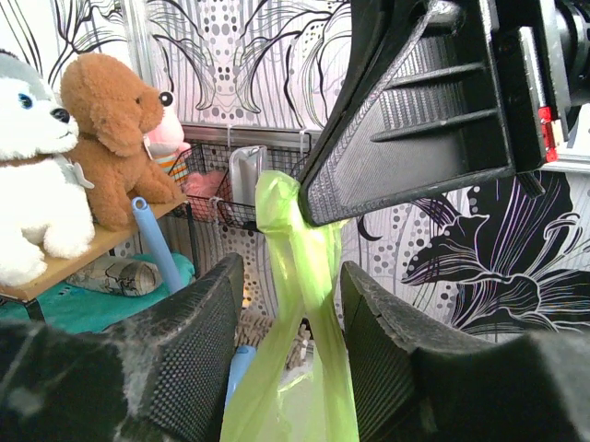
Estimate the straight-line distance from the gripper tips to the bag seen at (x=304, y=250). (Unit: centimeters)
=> 2.7 cm
